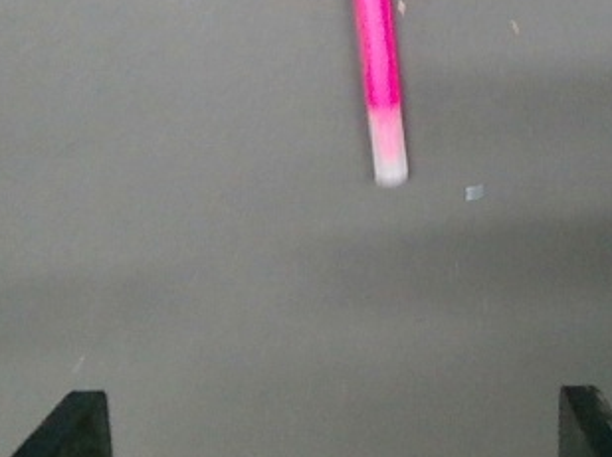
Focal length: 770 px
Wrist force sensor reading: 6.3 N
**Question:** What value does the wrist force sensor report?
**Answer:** The wrist force sensor reports 6.3 N.

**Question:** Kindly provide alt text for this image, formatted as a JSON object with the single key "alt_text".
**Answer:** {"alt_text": "A slender pink object with a pale tip on a grey surface, with dark gripper fingers visible in the lower corners."}

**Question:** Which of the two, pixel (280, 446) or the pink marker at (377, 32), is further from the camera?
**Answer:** pixel (280, 446)

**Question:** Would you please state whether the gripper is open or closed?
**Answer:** The gripper is open.

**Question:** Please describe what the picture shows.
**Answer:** The picture shows a plain grey surface with a slender pink object with a whitish end extending in from the top edge, a few small scraps nearby, and two dark gripper fingers at the lower corners.

